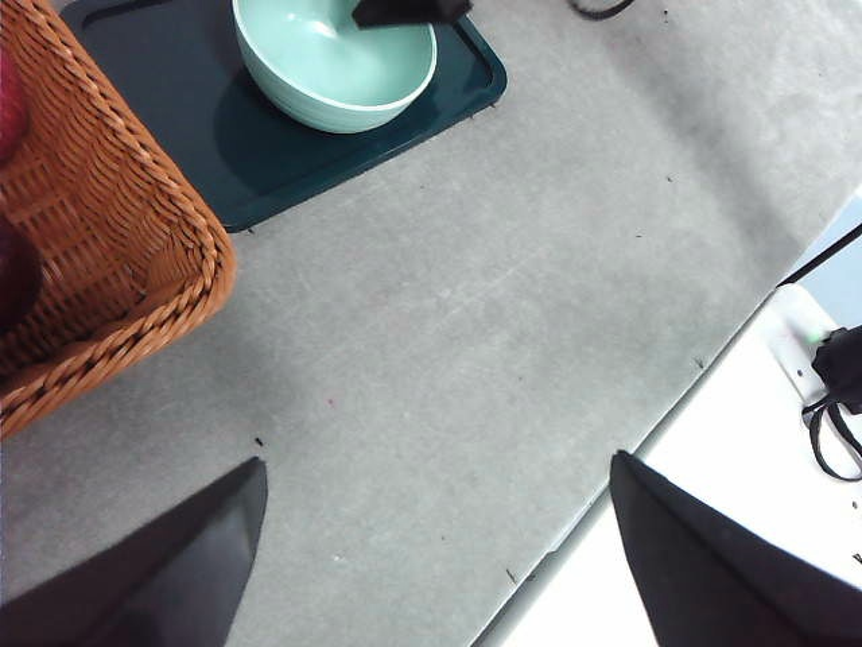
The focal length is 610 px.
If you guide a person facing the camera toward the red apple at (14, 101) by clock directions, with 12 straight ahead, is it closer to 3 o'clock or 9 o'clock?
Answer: 3 o'clock
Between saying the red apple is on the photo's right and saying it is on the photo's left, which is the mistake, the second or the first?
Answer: the first
